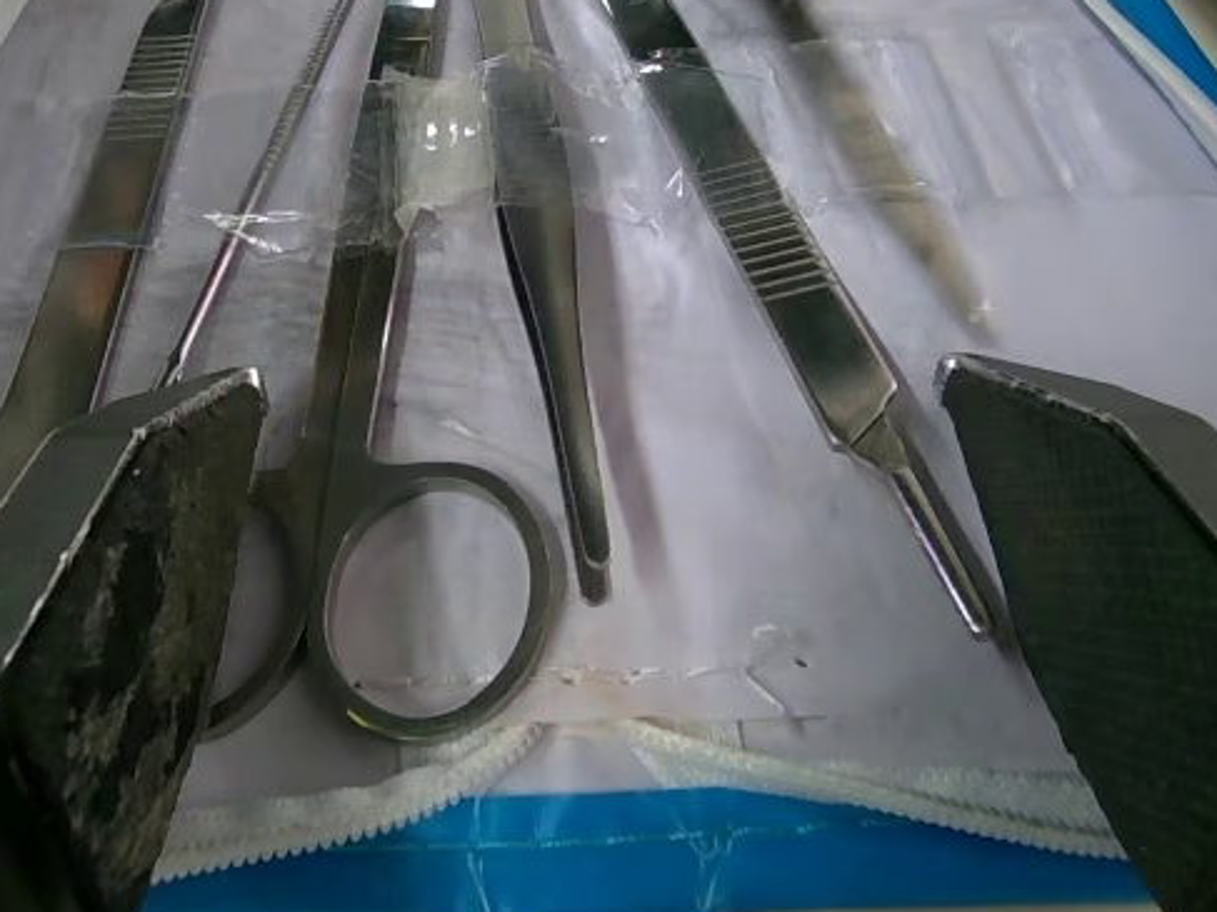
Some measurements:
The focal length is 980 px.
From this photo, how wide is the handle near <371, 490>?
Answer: about 22 millimeters
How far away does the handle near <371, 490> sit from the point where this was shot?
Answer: about 96 millimeters
